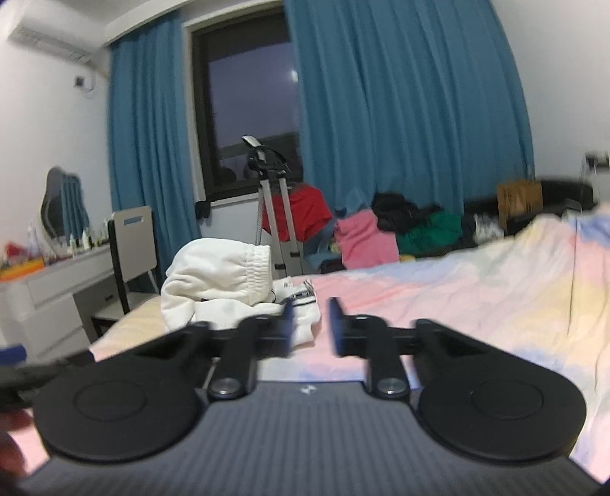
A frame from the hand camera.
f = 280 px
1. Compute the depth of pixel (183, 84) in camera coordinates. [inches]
approximately 66.9 inches
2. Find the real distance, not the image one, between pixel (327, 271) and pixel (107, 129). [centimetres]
approximately 207.4 centimetres
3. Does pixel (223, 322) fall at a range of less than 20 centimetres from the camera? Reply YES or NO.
NO
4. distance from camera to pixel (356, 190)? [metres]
approximately 1.732 metres
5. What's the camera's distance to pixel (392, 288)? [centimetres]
approximately 60.1 centimetres
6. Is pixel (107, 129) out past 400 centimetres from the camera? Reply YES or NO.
NO
